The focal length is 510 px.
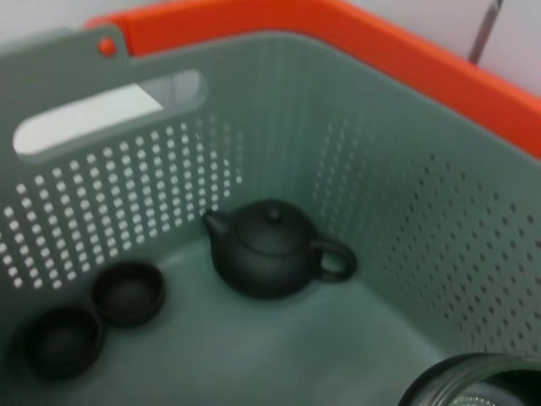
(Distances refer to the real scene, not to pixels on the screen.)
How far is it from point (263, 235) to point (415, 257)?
103 mm

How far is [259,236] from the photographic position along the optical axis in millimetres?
355

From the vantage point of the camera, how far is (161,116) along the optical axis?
0.317 meters

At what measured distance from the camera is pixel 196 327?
1.167 feet

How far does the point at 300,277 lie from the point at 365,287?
0.059m

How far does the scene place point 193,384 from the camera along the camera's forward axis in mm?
327

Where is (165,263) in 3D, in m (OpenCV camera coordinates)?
(-0.084, 0.045, 0.391)

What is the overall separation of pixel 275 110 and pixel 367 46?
3.21 inches

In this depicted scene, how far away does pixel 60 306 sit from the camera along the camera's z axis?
337 mm

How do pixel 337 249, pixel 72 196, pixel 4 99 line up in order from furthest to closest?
pixel 337 249 → pixel 72 196 → pixel 4 99

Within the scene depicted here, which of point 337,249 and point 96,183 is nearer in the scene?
point 96,183

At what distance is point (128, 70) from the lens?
28.1cm

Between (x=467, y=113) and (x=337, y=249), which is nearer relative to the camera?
(x=467, y=113)

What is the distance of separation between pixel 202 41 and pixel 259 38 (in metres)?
0.037

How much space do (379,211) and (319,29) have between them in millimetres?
123

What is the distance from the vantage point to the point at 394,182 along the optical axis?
1.057 feet

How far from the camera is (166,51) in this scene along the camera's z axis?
0.948 feet

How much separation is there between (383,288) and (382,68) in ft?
0.537

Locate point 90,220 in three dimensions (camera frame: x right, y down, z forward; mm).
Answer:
(-117, 10, 326)

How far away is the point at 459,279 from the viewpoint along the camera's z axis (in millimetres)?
318

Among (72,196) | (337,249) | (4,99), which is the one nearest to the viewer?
(4,99)

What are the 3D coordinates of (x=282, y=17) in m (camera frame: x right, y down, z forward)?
(0.004, -0.114, 0.312)

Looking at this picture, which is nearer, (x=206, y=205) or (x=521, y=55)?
(x=521, y=55)
